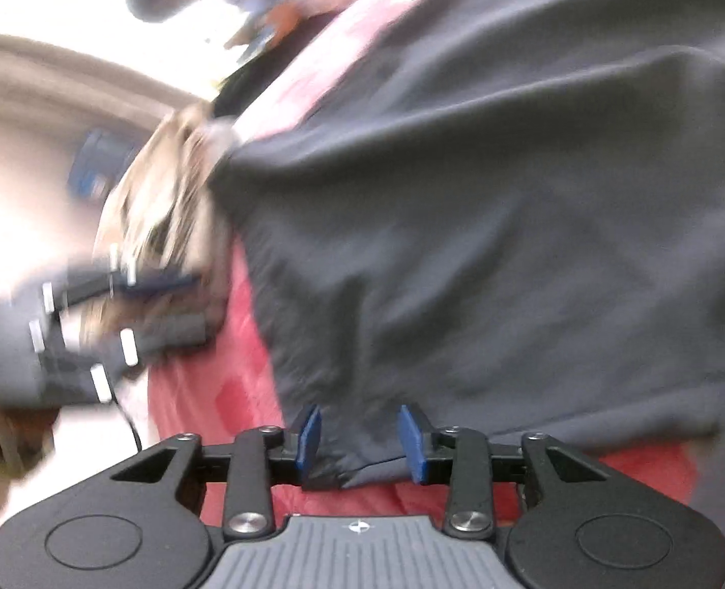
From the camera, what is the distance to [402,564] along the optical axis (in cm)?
4.4

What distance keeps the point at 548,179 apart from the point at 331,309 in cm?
13.1

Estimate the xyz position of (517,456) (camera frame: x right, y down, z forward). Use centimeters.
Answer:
(3.9, 4.0, 8.3)

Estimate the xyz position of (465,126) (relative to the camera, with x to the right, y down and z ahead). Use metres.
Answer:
(0.051, -0.084, 0.170)

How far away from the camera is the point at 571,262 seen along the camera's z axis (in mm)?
131

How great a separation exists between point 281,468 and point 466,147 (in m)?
0.159

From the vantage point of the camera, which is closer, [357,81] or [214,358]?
[357,81]

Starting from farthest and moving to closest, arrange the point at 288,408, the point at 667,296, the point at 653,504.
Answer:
the point at 288,408
the point at 667,296
the point at 653,504

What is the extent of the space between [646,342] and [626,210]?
0.051 meters

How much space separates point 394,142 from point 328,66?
5.97 inches

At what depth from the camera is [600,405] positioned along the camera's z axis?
0.109m

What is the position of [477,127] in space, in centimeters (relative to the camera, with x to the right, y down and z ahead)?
(5.5, -8.1, 16.5)

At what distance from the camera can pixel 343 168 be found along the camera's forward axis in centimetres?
22.4

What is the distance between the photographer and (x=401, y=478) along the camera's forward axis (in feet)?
0.528

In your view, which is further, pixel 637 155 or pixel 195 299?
pixel 195 299

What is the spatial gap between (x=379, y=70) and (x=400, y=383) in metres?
0.215

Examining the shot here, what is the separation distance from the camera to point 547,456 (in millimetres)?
80

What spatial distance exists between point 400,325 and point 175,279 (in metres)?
0.171

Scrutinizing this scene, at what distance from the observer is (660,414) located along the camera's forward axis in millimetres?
94

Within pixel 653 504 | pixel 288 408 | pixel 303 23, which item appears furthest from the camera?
pixel 303 23

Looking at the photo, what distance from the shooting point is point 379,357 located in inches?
7.20

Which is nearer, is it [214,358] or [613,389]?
[613,389]

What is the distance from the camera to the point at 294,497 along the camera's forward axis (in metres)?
0.207
